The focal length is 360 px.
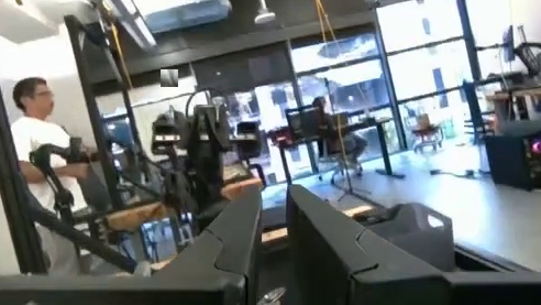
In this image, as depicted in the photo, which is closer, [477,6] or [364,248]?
[364,248]

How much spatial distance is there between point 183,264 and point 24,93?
2.454m

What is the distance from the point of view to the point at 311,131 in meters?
4.313

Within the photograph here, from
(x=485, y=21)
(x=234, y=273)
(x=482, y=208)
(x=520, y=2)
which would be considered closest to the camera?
(x=234, y=273)

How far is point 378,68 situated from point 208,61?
2200mm

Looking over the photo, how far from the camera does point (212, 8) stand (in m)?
3.976

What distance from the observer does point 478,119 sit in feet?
14.570

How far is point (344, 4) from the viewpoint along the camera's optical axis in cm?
458.3

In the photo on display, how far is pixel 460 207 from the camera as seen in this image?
3081mm

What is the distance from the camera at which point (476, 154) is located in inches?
167.23

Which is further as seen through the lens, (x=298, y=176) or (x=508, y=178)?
(x=298, y=176)

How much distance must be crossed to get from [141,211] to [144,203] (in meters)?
0.117

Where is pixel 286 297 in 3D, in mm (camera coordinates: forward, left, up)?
(576, -24, -229)

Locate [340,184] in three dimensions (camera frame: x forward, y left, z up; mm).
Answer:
(4474, -846, -386)

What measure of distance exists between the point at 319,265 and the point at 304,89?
181.18 inches

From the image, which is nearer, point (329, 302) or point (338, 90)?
point (329, 302)

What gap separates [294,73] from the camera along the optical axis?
4547mm

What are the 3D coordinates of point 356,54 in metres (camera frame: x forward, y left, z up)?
(4.652, -1.104, 1.266)

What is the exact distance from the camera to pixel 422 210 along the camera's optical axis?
630 mm

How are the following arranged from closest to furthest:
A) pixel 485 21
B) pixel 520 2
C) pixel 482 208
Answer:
pixel 482 208 → pixel 520 2 → pixel 485 21

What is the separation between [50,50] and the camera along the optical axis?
10.122 feet

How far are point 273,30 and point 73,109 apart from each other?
2565 mm

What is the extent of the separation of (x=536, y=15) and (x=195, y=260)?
4.840m
